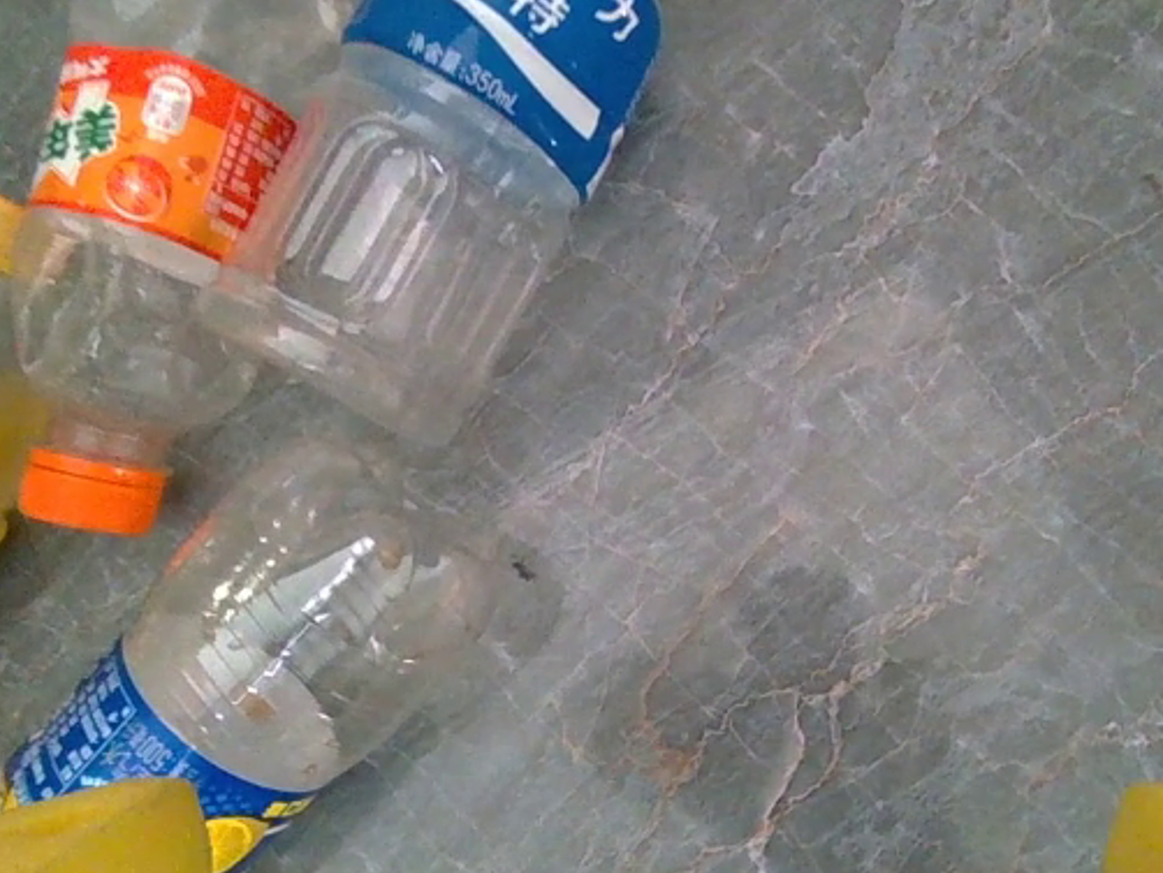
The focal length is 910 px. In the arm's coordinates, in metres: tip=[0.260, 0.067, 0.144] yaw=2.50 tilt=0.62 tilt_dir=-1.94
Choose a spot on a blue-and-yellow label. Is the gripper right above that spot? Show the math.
Blue-and-yellow label: pixel (130, 742)
Going straight down, the gripper lands at: (759, 701)
Offset right in the image ≈ -0.121 m
Offset up in the image ≈ -0.004 m
Image right, in the arm's axes = (cos(yaw), sin(yaw)) = (cos(2.50), sin(2.50)) = (-0.801, 0.598)
Image up, in the arm's axes = (-sin(yaw), cos(yaw)) = (-0.598, -0.801)
Move = offset right × image right + offset up × image up = -0.121 × (-0.801, 0.598) + (-0.004) × (-0.598, -0.801) = (0.099, -0.069) m
Target = tip + move = (0.260, 0.067) + (0.099, -0.069) = (0.359, -0.002) m
Distance to move = √(0.099² + (-0.069)²) = 0.121 m
Lined up (within 0.02 m)? 0.121 ≥ 0.02, so no
